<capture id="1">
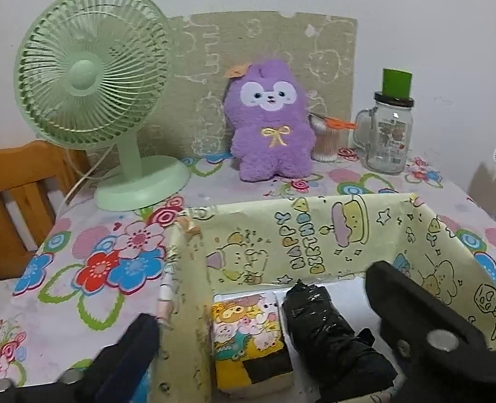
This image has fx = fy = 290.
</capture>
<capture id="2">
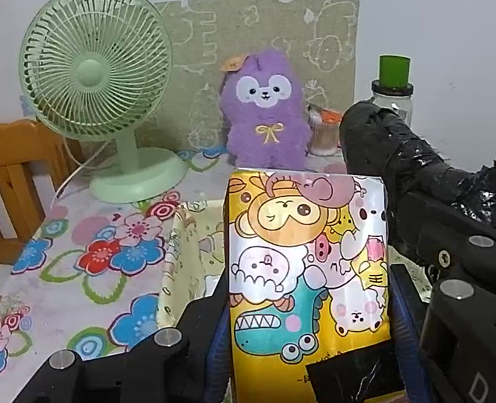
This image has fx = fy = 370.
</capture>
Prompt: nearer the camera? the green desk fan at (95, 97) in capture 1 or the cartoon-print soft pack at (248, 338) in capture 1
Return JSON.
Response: {"answer": "cartoon-print soft pack"}

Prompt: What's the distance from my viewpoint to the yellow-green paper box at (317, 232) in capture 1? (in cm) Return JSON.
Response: {"answer_cm": 21.8}

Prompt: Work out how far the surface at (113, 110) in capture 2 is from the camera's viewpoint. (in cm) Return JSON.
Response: {"answer_cm": 45.2}

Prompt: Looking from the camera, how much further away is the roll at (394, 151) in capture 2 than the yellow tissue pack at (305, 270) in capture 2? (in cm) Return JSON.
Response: {"answer_cm": 4.0}

